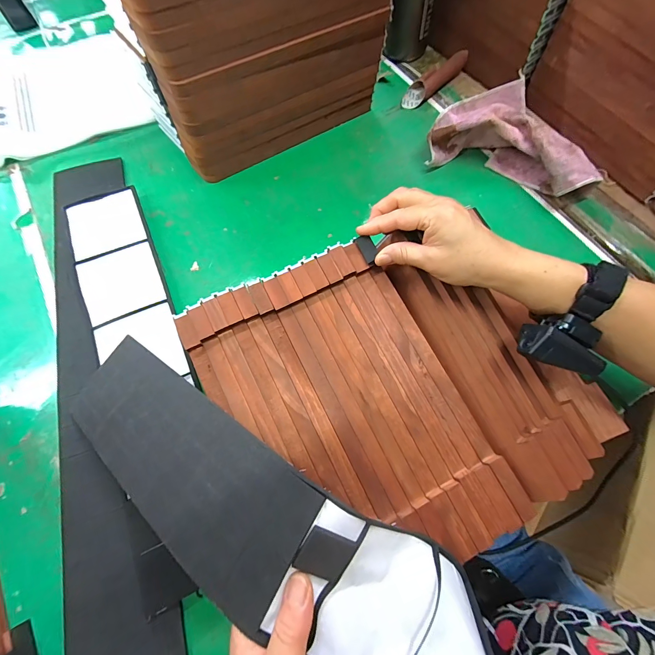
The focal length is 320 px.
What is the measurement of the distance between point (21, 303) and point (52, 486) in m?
0.229

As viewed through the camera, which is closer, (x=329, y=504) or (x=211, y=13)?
(x=329, y=504)

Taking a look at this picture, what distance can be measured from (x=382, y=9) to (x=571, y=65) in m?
0.270

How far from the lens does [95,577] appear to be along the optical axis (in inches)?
11.22

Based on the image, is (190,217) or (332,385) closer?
(332,385)

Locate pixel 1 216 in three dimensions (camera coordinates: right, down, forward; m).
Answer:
(-0.462, -0.157, 0.453)

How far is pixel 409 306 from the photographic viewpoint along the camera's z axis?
1.187 feet

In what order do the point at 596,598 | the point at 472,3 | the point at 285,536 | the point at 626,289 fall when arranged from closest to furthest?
the point at 285,536
the point at 626,289
the point at 596,598
the point at 472,3

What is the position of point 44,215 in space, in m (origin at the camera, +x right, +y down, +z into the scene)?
(-0.396, -0.157, 0.447)

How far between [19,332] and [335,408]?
0.390 meters

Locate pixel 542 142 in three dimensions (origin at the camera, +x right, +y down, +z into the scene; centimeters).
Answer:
(28.2, -24.2, 41.8)

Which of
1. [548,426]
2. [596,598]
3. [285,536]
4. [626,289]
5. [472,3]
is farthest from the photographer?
[472,3]

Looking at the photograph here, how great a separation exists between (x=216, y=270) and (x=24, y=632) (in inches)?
15.11

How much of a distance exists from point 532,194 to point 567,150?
0.221 feet

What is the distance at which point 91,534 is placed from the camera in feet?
0.971

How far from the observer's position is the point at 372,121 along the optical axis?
1.718 ft

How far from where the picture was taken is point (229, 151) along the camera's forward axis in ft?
1.459

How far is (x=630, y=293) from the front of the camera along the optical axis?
0.261 m

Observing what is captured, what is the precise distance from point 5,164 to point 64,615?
0.595m

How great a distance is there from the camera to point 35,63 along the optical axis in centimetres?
55.5

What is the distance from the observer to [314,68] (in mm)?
420

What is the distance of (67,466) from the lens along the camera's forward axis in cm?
32.2

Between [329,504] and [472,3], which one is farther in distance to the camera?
[472,3]
